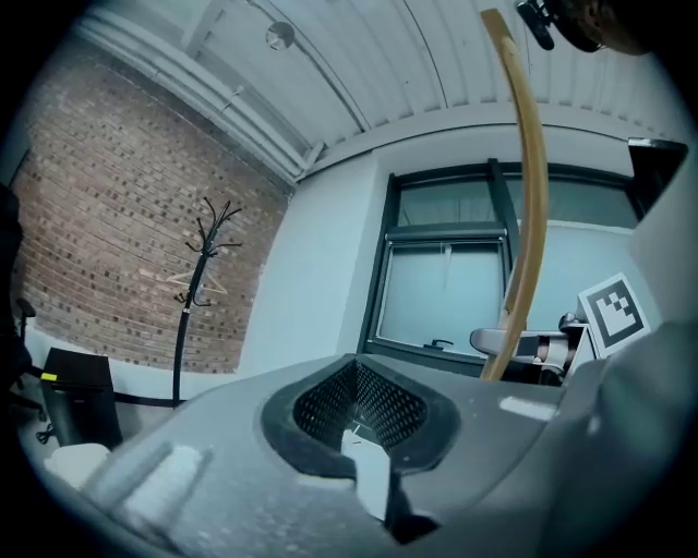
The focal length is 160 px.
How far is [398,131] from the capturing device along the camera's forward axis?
1054 millimetres

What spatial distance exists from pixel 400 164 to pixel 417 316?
1282 millimetres

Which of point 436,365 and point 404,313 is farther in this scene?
point 404,313

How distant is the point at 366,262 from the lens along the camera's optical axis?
1.07 m

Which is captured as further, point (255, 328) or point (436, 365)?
point (255, 328)

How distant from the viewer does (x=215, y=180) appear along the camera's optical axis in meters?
1.08

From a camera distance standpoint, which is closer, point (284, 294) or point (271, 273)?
point (284, 294)

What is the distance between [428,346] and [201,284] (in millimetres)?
1742

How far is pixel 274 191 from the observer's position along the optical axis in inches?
62.29

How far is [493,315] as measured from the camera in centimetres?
76.1

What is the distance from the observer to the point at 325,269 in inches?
42.45

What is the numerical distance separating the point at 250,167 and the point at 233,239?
75.8cm

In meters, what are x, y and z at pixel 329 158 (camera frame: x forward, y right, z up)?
(1.445, -0.206, 1.189)

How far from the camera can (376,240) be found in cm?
117.8

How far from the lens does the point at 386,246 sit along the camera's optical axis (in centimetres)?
119.3

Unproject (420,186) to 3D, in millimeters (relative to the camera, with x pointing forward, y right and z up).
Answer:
(1361, 652, 838)

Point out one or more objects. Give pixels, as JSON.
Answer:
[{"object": "hanger", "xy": [528, 197]}]

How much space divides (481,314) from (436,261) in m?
0.44
